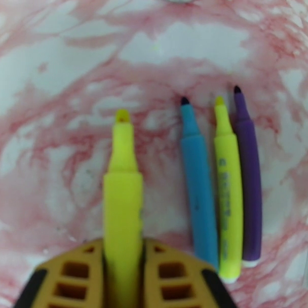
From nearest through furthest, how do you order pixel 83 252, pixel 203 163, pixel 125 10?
1. pixel 83 252
2. pixel 203 163
3. pixel 125 10

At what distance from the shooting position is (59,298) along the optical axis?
0.149ft

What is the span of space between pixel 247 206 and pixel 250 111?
67 mm

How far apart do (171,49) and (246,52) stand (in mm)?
64

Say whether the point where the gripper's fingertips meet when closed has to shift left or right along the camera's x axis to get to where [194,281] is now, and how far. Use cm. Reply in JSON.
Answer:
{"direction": "right", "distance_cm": 2.3}

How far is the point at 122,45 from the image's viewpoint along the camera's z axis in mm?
135

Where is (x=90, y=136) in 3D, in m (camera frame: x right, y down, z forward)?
(-0.040, -0.011, 0.128)

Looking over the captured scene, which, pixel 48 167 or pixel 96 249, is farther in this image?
pixel 48 167

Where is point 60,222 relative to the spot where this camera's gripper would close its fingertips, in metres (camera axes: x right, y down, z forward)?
(-0.050, -0.001, 0.030)

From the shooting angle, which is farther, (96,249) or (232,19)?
(232,19)

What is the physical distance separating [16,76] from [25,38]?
37 mm

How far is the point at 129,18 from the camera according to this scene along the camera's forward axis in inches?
5.44

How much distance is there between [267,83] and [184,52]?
0.235ft

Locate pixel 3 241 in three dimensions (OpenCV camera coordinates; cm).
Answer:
(-10.8, 6.7, 11.5)

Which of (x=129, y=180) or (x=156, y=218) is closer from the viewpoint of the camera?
(x=129, y=180)

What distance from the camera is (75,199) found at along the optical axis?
4.85 inches

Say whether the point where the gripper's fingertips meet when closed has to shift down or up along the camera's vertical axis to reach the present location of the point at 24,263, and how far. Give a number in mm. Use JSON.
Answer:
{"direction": "down", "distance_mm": 36}

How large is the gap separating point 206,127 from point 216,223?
6.3 cm

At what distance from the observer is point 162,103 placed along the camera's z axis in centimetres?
13.3

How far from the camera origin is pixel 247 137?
122 mm

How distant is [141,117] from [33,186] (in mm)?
84

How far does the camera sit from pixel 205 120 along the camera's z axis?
0.13m

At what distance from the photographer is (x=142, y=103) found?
132 millimetres

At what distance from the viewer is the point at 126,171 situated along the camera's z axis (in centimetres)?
8.1

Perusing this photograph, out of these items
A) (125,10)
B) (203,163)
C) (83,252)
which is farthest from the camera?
(125,10)

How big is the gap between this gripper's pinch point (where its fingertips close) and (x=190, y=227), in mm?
49

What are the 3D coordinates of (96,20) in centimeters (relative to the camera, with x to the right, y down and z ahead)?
(-4.2, -10.4, 13.6)
